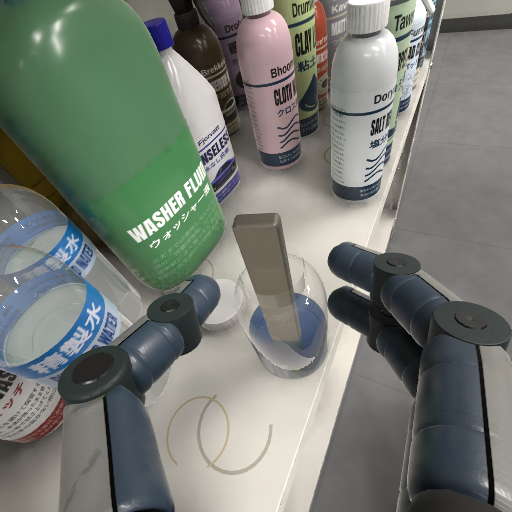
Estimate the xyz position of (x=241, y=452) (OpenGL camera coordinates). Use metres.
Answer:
(-0.011, -0.151, -0.229)

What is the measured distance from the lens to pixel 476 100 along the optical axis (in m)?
1.320

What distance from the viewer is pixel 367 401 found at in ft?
2.264

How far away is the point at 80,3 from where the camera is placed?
0.586ft

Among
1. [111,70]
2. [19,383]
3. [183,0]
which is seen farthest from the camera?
[183,0]

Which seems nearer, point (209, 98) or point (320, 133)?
point (209, 98)

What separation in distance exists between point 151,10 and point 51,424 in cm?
68.5

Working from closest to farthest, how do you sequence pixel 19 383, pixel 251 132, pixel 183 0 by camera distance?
pixel 19 383
pixel 183 0
pixel 251 132

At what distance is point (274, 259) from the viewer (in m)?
0.159

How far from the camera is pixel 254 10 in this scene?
0.992ft

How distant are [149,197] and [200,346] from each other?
147mm

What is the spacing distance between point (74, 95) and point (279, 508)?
0.308 meters

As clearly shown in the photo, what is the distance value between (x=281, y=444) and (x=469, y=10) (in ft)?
7.950

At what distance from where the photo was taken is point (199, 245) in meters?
0.336

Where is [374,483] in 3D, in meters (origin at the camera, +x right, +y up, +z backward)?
(0.238, -0.456, -0.599)

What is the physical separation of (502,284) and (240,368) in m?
0.852

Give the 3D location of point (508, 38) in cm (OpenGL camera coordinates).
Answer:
(135.6, 116.8, -160.4)

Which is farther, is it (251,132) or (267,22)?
(251,132)

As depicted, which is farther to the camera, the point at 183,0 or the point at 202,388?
the point at 183,0

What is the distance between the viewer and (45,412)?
0.250 m

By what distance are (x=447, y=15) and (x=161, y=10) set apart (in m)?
1.968

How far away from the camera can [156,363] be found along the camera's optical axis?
3.35 inches

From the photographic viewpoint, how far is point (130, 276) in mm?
365
